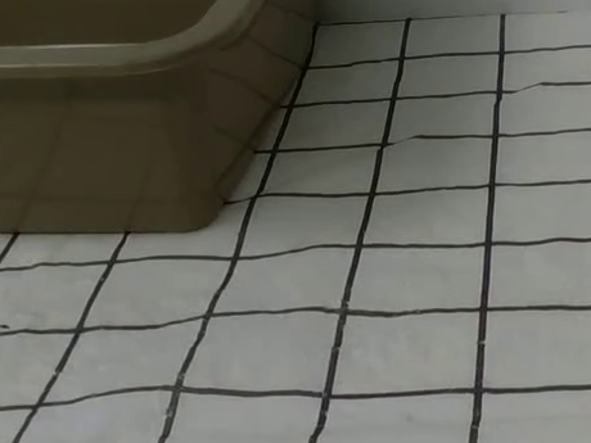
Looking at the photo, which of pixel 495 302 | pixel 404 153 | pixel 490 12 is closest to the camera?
pixel 495 302

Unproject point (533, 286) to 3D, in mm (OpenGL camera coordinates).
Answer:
(82, -23, -397)

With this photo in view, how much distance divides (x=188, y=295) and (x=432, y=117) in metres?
0.15

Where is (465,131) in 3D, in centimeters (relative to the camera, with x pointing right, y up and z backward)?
(7.3, 3.9, -49.7)

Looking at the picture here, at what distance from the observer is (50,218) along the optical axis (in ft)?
1.56

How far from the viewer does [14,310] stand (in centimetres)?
44.2

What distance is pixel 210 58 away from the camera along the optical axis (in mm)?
417

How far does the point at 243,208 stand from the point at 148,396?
0.11 meters

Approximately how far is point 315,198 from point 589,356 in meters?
0.15

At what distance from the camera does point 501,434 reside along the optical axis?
34.0 cm

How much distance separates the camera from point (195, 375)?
38.9 centimetres

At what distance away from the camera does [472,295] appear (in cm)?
39.9

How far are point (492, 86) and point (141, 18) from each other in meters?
0.20

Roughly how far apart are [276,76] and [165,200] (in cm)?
9.8

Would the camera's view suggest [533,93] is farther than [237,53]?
Yes

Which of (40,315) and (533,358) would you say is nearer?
(533,358)

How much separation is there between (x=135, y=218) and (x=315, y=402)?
5.27 inches

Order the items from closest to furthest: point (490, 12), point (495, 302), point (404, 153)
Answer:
point (495, 302)
point (404, 153)
point (490, 12)

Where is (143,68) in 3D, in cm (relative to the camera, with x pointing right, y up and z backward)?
(-4.9, 5.0, -39.1)

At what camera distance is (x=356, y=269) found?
0.42 m

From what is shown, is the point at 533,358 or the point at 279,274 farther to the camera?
the point at 279,274

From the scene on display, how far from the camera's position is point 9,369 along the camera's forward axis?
412mm

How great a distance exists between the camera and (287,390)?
37.4cm
